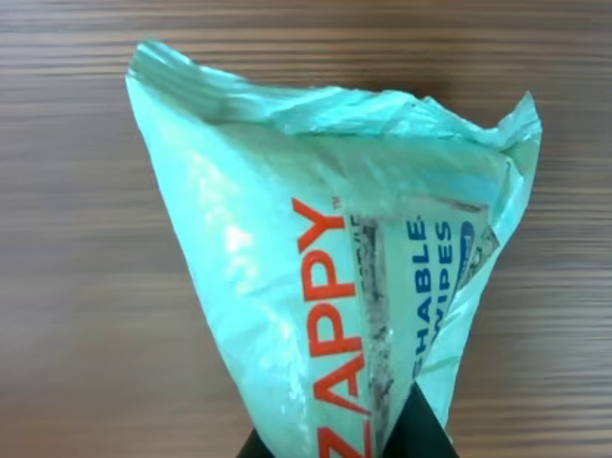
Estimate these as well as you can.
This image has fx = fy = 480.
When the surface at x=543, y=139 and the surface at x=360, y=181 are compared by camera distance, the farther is the surface at x=543, y=139.
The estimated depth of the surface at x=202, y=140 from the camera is 6.8 centimetres.
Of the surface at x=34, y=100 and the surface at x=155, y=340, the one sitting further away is the surface at x=155, y=340.
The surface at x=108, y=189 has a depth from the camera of 13.7 centimetres.
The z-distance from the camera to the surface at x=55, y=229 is 14.3 centimetres.
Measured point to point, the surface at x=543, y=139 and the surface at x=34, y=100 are 13.3 centimetres apart.
